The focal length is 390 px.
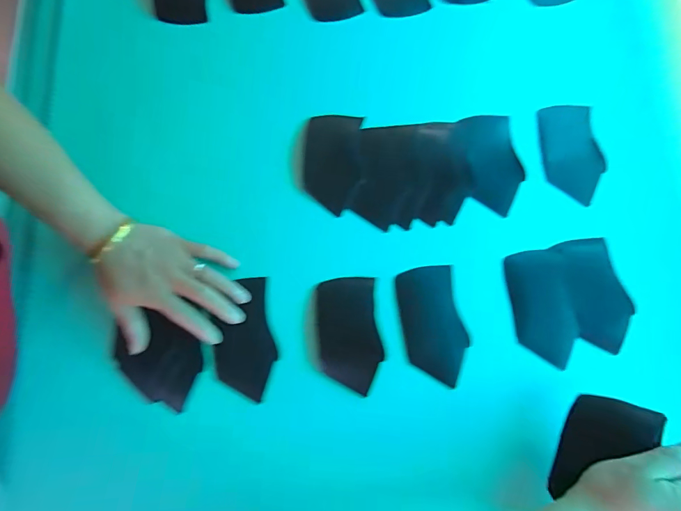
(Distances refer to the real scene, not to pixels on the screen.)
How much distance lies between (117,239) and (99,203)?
4.0 centimetres

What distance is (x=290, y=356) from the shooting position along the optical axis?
1.397 ft

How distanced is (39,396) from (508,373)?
19.75 inches

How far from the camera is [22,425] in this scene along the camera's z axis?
0.40 meters

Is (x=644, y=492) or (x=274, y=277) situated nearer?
(x=644, y=492)

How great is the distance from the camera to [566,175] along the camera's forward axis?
0.48 m

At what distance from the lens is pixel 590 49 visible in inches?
21.46

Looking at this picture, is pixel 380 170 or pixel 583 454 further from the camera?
pixel 380 170

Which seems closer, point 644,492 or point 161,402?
point 644,492

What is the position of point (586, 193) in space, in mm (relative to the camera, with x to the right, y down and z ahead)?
(301, -75, 479)

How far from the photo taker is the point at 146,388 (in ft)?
1.38

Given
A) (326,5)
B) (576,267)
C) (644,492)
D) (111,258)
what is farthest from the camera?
(326,5)

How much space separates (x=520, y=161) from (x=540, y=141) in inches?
1.98

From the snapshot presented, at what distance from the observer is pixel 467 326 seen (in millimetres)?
441

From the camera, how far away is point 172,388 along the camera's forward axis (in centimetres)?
41.9

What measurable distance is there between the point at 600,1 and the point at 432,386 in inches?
22.01

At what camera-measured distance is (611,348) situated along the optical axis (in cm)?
43.9

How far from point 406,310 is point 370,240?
0.296 ft

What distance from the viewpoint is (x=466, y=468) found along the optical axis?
40.1cm

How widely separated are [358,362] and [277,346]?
91 millimetres

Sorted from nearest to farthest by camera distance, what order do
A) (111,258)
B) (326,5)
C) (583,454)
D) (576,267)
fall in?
(583,454) → (111,258) → (576,267) → (326,5)

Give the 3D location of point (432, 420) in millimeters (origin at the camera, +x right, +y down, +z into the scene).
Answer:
(98, 176, 417)

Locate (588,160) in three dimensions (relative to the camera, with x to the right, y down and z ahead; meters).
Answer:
(0.310, -0.119, 0.488)
